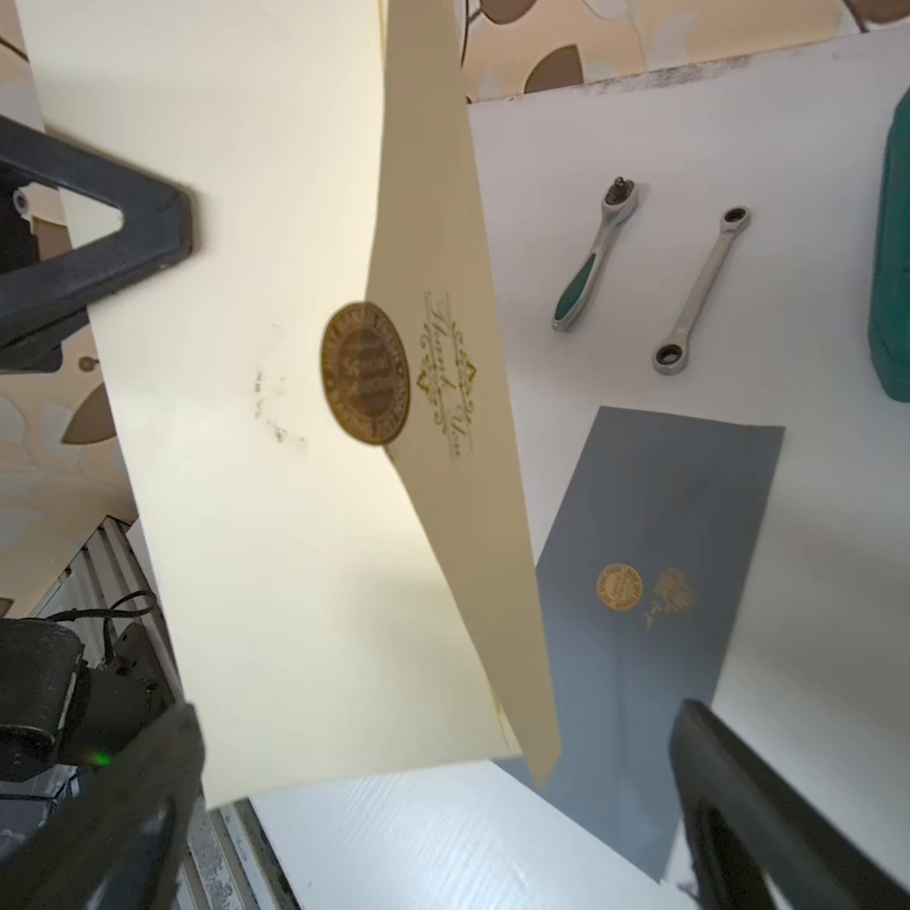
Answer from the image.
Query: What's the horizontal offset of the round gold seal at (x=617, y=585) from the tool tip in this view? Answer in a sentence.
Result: Lining my fingers up with the round gold seal at (x=617, y=585) takes a sideways move of 4.2 in right.
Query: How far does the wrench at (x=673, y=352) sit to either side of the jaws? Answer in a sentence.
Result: The arm's lateral step to align the jaws with the wrench at (x=673, y=352) is 6.4 in right.
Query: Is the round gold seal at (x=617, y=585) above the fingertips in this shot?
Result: Yes.
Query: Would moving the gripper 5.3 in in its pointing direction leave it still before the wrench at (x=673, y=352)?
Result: Yes.
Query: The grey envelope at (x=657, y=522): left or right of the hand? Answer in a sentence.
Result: With the gripper as reference, the grey envelope sits to the right.
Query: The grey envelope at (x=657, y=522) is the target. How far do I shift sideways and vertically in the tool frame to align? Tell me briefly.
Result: The gripper should go 5.1 in right and 3.2 in down.
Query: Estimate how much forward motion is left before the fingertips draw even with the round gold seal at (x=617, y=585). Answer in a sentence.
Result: Looking down the gripper's axis, the fingertips are behind the round gold seal at (x=617, y=585) by 6.6 in.
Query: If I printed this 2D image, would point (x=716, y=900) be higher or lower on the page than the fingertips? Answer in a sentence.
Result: In the 2D image, point (x=716, y=900) appears lower than the fingertips.
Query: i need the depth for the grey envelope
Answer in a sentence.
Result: Looking through the camera, the grey envelope is about 11.7 in away.
